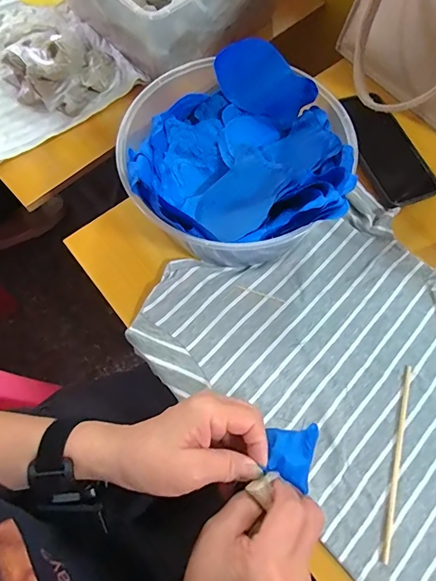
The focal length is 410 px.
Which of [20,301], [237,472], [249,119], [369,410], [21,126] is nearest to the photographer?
[237,472]

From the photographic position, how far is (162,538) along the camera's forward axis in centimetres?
43.7

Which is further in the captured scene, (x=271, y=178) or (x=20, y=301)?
(x=20, y=301)

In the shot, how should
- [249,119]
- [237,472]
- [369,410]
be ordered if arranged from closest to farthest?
1. [237,472]
2. [369,410]
3. [249,119]

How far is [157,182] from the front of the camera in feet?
1.32

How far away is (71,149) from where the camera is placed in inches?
22.64

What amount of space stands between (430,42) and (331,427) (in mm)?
428

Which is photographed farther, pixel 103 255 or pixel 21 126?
pixel 21 126

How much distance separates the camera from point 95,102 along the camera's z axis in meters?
0.57

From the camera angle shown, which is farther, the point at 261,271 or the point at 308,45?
the point at 308,45

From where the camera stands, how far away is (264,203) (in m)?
0.41

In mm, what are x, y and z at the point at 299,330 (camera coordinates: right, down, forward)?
(84, 41, 421)

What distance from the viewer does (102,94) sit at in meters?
0.57

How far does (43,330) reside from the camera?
1.00 metres

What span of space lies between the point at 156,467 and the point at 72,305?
779 millimetres

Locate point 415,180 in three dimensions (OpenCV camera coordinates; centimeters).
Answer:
(26.2, -14.6, 52.0)

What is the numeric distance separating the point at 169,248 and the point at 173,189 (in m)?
0.07

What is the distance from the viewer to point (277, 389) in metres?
0.41

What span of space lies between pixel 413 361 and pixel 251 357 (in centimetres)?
16.4

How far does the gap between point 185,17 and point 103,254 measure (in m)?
0.32

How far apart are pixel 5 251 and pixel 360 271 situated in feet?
2.92

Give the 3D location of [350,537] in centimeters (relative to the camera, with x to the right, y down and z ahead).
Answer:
(11.4, 20.9, 36.6)

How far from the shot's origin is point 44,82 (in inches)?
21.65
